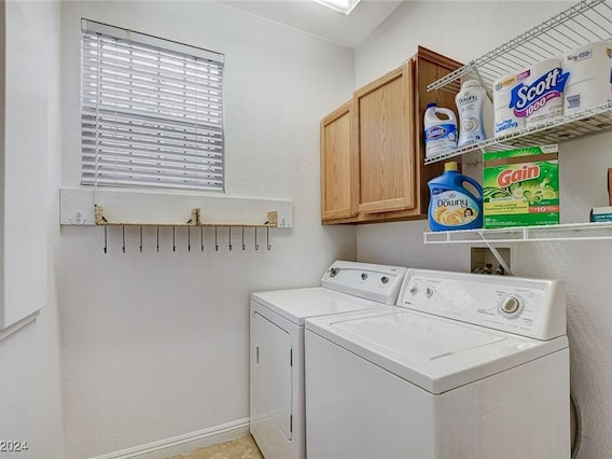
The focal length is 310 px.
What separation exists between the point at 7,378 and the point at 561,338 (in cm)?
178

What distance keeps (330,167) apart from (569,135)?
1381 mm

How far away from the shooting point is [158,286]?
1881 mm

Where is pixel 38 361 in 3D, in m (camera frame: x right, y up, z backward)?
(-1.08, -0.53, -1.27)

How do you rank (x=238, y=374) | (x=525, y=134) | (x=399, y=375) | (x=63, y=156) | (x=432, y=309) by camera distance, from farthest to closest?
1. (x=238, y=374)
2. (x=63, y=156)
3. (x=432, y=309)
4. (x=525, y=134)
5. (x=399, y=375)

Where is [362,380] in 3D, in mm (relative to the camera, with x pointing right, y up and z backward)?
(182, -484, -993)

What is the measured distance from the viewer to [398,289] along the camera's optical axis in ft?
5.36

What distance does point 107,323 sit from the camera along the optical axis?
1762 mm

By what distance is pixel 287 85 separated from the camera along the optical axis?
2284 millimetres

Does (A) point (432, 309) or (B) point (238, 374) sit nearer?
(A) point (432, 309)

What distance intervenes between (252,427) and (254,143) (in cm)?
187

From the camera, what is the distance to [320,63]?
2.41 meters

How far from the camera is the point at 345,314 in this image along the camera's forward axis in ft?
4.78

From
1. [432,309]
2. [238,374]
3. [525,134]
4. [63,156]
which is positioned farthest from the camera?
[238,374]

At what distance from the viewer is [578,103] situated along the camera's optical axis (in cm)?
95

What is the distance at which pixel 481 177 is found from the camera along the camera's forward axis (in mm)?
1553

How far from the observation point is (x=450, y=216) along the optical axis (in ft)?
4.46

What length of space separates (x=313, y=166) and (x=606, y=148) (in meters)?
1.63

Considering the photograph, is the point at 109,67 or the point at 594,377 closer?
the point at 594,377

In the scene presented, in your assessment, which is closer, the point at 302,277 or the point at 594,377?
the point at 594,377

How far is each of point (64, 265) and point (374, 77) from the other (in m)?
2.32

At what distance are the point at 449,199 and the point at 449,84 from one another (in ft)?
2.25

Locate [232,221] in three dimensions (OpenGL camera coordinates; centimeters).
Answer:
(-47, 5, -201)
